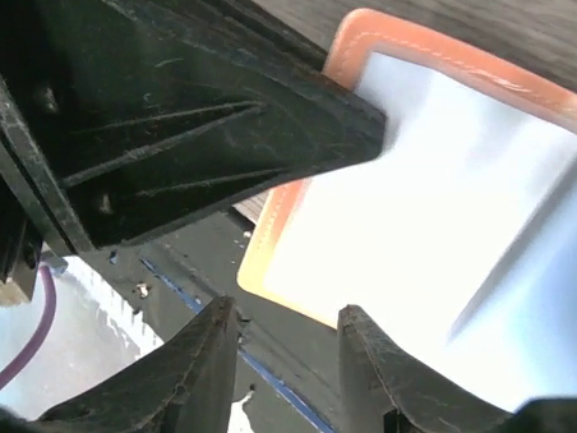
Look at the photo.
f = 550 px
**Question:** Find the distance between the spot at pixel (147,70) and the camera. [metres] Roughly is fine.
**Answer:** 0.12

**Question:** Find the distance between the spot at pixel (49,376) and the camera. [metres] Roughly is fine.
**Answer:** 0.46

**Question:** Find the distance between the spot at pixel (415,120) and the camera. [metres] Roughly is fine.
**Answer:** 0.14

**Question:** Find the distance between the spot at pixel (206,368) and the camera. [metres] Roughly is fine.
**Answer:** 0.10

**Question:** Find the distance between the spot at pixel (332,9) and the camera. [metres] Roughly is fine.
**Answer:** 0.18

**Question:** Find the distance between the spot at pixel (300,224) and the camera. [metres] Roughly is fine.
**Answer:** 0.17

